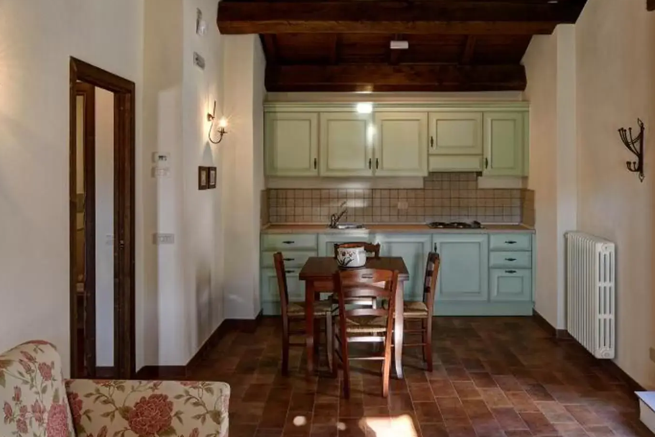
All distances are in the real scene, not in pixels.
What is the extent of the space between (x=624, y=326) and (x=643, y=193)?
102cm

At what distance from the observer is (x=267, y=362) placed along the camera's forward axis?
4609 millimetres

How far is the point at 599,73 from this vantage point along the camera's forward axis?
167 inches

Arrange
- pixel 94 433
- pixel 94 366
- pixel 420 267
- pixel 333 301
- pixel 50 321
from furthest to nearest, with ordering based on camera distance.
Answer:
pixel 420 267
pixel 333 301
pixel 94 366
pixel 50 321
pixel 94 433

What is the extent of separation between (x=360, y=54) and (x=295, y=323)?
283 cm

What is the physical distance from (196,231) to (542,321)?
3.32m

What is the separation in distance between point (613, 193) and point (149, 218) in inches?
130

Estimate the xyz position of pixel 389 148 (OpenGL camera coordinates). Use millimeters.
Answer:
(684, 774, -6102)

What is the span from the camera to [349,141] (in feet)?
20.0

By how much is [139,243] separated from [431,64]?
365 cm

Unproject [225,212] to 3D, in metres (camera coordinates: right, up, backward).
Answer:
(-0.94, 0.08, -5.51)

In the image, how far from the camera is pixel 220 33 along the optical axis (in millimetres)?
5088

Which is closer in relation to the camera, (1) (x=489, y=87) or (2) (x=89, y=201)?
(2) (x=89, y=201)

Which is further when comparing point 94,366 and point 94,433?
point 94,366

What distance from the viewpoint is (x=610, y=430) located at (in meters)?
3.31

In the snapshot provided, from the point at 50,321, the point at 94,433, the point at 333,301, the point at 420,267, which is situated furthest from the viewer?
the point at 420,267

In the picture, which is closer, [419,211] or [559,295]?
[559,295]

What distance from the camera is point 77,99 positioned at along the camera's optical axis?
3905 mm

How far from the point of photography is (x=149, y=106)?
4037 mm

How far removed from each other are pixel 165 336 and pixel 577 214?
3.46 m

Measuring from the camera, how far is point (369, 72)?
6.08m

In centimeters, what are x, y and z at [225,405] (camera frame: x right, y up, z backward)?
(-39, -71, -234)

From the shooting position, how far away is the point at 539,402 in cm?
374
